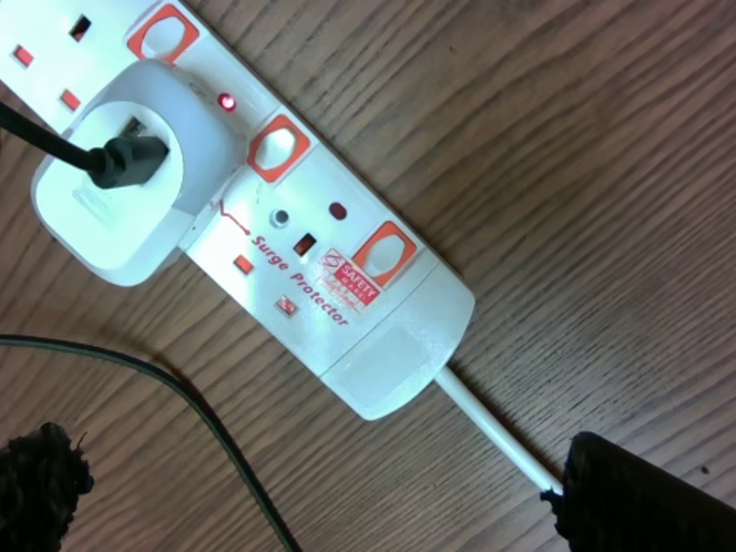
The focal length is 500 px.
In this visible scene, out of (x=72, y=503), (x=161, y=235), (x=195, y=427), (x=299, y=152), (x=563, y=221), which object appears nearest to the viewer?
(x=72, y=503)

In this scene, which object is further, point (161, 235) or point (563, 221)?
point (563, 221)

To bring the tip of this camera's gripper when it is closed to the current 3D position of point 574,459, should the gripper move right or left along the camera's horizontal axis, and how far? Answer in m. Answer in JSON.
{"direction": "right", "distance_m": 0.047}

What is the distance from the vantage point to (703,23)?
0.597ft

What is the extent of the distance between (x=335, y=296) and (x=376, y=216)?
33 mm

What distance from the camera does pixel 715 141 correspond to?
192 mm

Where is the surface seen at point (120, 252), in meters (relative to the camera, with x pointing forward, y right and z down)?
(0.151, -0.078, -0.008)

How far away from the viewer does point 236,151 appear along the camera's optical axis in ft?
0.491

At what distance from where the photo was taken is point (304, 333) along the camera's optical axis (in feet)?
0.618

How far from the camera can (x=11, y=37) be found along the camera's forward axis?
0.538ft

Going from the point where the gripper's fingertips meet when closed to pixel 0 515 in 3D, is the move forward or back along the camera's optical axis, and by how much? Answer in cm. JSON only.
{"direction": "back", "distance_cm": 2.6}

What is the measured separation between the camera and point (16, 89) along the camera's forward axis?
169 mm

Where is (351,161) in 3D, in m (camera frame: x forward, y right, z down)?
(0.197, -0.007, -0.045)

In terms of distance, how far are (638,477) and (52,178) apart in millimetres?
164

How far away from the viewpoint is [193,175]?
0.141 meters

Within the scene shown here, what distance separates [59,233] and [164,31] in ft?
0.255

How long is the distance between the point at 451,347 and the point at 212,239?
0.097m

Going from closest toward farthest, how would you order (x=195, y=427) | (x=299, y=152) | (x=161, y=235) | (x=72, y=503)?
(x=72, y=503) < (x=161, y=235) < (x=299, y=152) < (x=195, y=427)

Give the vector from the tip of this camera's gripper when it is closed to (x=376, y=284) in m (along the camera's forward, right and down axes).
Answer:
(0.087, 0.011, -0.031)

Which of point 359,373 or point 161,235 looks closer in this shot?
point 161,235

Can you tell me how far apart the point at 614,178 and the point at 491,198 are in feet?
0.150

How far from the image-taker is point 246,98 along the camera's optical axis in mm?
171

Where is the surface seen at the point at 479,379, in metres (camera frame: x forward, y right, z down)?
(0.219, 0.047, 0.045)

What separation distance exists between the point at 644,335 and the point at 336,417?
13.4cm

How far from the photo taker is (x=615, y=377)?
0.217 metres

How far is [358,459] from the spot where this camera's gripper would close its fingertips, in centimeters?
14.7
